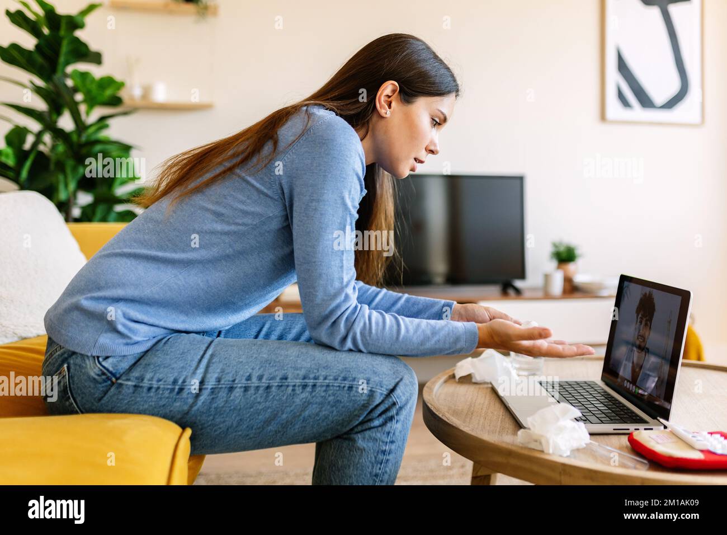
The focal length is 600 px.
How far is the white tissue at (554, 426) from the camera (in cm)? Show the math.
Opposite edges: (517, 434), (589, 434)
Physical size ~ 10.3 cm
Size in the image = 589 - 517 = 72 px
Depth = focal length * physical size / size in the image = 600 * 10.3 / 72 = 85.8 cm
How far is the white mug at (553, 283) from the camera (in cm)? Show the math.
Opposite edges: (554, 269), (554, 297)
Physical size ~ 14.1 cm
Size in the image = 297 - 269 = 28 px
Depth = focal length * physical size / size in the image = 600 * 14.1 / 28 = 302.1 cm
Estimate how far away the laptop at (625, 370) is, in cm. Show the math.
Opposite edges: (492, 385), (676, 383)
Physical size ~ 32.0 cm
Size in the image = sqrt((676 - 492)**2 + (385 - 383)**2) = 184 px
Depth = focal length * physical size / size in the image = 600 * 32.0 / 184 = 104.3 cm
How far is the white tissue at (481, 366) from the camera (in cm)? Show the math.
Opposite edges: (454, 374), (510, 361)
Physical size ~ 12.1 cm
Size in the image = sqrt((510 - 454)**2 + (374 - 361)**2) = 57 px
Depth = focal length * physical size / size in the image = 600 * 12.1 / 57 = 127.4 cm
